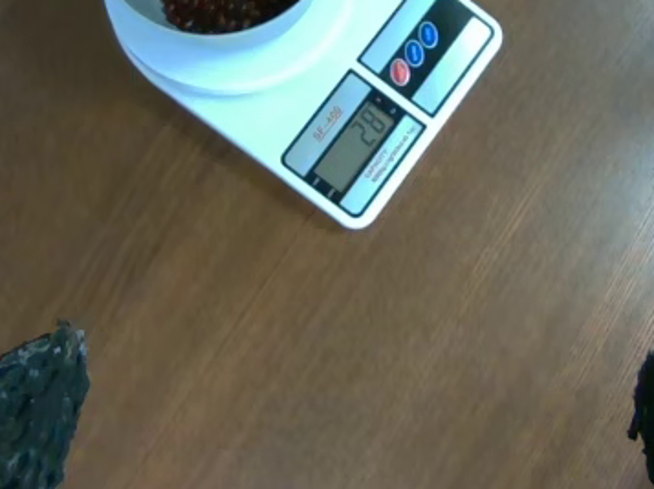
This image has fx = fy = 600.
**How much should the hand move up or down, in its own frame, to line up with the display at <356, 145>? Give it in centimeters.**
6.8 down

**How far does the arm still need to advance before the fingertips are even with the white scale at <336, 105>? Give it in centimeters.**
25.1

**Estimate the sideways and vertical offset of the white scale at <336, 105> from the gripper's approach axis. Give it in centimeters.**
2.0 to the left; 4.8 down

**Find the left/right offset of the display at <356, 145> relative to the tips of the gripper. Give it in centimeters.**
0.8 to the left

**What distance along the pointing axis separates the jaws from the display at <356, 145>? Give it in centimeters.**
24.0

